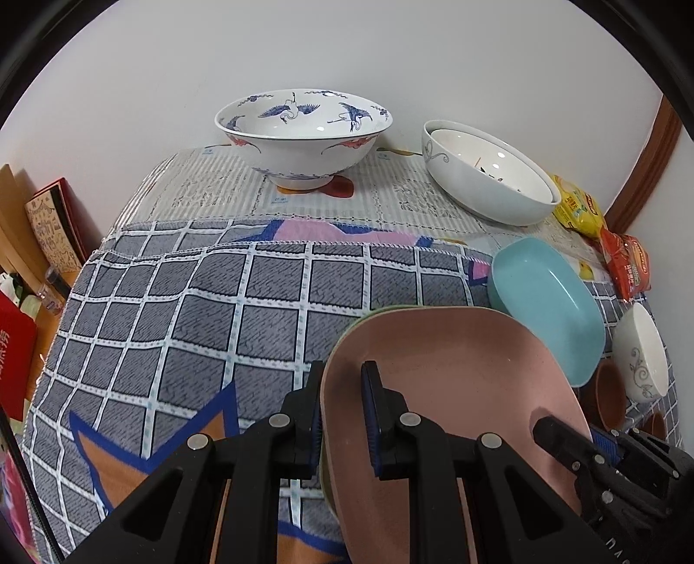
Question: Is the camera more than 0.53 m away from the spot at x=525, y=248? Answer yes or no.
Answer: No.

Question: What depth does the camera see the spot at x=466, y=251 at in m?
Answer: Approx. 0.223 m.

Question: I'm trying to figure out if the spot at x=497, y=306 or the spot at x=378, y=488 is closer to the camera. Which?
Answer: The spot at x=378, y=488.

Question: Could you estimate how far the spot at x=352, y=431 is from the camera in m?
Answer: Approx. 0.110 m.

Question: If I'm looking through this camera, how far away is the spot at x=227, y=454 in m?
Answer: Approx. 0.065 m.

Question: I want to know how far the spot at x=404, y=261 is from the camera. In m, please.
Answer: Approx. 0.203 m.

